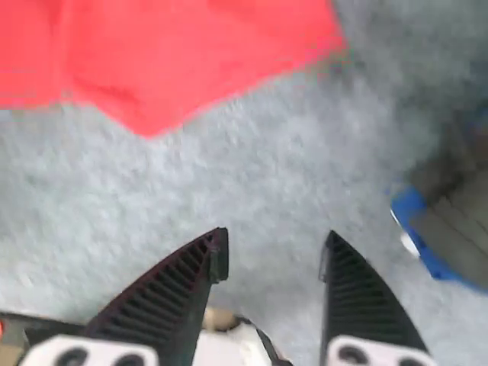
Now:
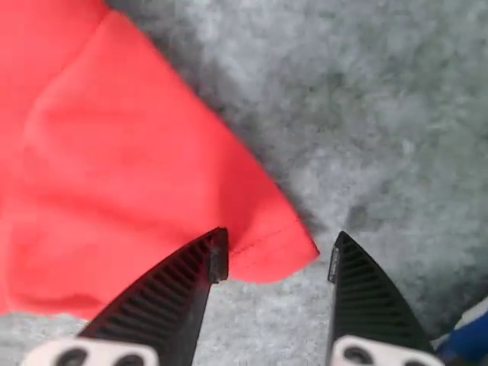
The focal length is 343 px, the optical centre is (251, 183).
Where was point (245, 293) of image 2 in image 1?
[270, 114]
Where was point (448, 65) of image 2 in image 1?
out of view
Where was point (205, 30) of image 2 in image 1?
out of view
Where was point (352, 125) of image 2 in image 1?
out of view
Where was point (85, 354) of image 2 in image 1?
on the gripper
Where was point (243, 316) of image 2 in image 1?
[264, 145]
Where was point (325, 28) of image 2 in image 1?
out of view
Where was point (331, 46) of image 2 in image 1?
out of view
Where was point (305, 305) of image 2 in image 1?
[322, 132]
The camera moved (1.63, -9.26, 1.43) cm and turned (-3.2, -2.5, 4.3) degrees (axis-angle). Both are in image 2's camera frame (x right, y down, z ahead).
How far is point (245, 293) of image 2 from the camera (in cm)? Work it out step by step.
In image 1: (270, 114)
Lens distortion: small
Without the rotation = (270, 114) rotated by (3.2, 2.5, -4.3) degrees = (279, 92)
Disparity in y = 92 - 293 = -201 px
Pixels from centre = 92 - 183 = -91 px
Depth = (focal length * move down - pixels from centre * move ahead) / disparity = (343 * (-9.26) - (-91) * 1.43) / (-201) = (-3176.18 - (-130.13)) / (-201) = -3046.05 / (-201) = 15.2 cm
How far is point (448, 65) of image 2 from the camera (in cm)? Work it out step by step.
In image 1: out of view, so can't triangulate
Depth: about 9.2 cm
